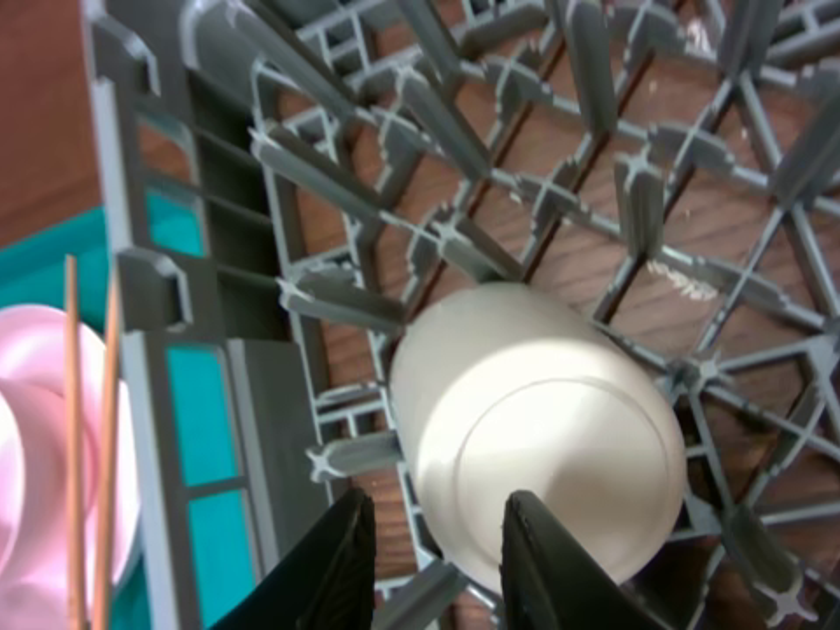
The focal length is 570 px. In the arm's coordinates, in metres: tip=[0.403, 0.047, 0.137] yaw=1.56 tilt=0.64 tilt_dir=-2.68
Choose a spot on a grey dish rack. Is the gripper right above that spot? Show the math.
Grey dish rack: at (198, 60)
Spot straight below the gripper: (467, 500)
Error right in the image: about -0.145 m
Error up in the image: about 0.166 m
Image right, in the arm's axes = (cos(yaw), sin(yaw)) = (cos(1.56), sin(1.56)) = (0.011, 1.000)
Image up, in the arm's axes = (-sin(yaw), cos(yaw)) = (-1.000, 0.011)
Move = error right * image right + error up * image up = -0.145 * (0.011, 1.000) + 0.166 * (-1.000, 0.011) = (-0.168, -0.143) m
New position = tip + move = (0.403, 0.047) + (-0.168, -0.143) = (0.235, -0.096) m
Length of the move = sqrt((-0.168)^2 + (-0.143)^2) = 0.221 m
Lined up (within 0.02 m)? 0.221 >= 0.02, so no
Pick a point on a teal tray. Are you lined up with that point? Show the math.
Teal tray: at (14, 277)
Spot straight below the gripper: (467, 500)
Error right in the image: about -0.326 m
Error up in the image: about 0.089 m
Image right, in the arm's axes = (cos(yaw), sin(yaw)) = (cos(1.56), sin(1.56)) = (0.011, 1.000)
Image up, in the arm's axes = (-sin(yaw), cos(yaw)) = (-1.000, 0.011)
Move = error right * image right + error up * image up = -0.326 * (0.011, 1.000) + 0.089 * (-1.000, 0.011) = (-0.093, -0.325) m
New position = tip + move = (0.403, 0.047) + (-0.093, -0.325) = (0.310, -0.278) m
Length of the move = sqrt((-0.093)^2 + (-0.325)^2) = 0.338 m
Lined up (within 0.02 m)? 0.338 >= 0.02, so no
